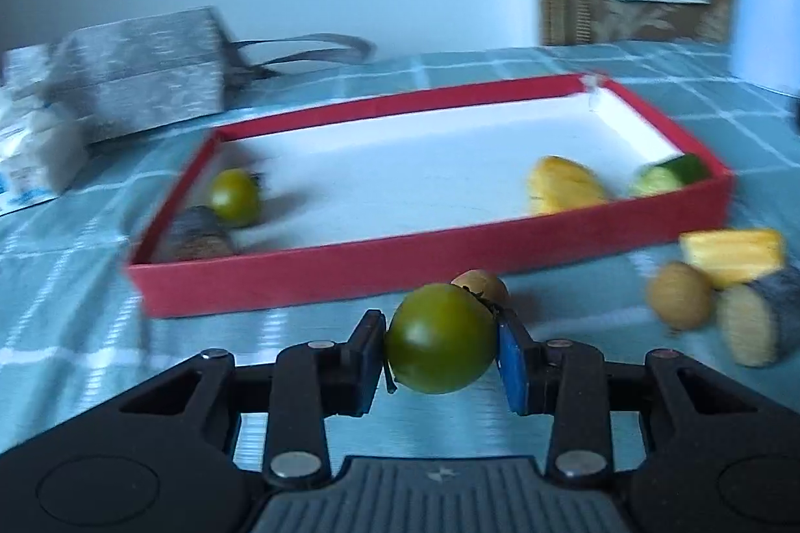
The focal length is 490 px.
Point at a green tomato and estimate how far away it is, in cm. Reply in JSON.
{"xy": [441, 339], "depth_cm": 12.3}
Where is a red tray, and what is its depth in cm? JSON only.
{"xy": [418, 262], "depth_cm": 21.1}
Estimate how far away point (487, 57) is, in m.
0.59
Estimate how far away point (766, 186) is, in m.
0.28
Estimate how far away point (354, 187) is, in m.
0.31
